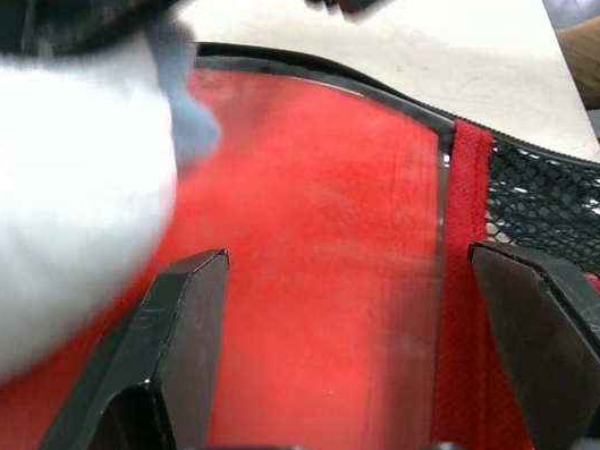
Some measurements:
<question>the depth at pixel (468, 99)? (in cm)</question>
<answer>Approximately 20.2 centimetres.</answer>
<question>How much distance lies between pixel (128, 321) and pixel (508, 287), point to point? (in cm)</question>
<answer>Approximately 7.0 centimetres.</answer>
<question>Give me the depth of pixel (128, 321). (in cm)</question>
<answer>Approximately 7.0 centimetres.</answer>
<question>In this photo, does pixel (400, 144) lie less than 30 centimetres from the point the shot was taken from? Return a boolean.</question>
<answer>True</answer>
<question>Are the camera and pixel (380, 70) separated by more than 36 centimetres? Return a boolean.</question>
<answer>False</answer>
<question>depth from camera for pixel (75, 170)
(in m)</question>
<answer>Approximately 0.071 metres.</answer>
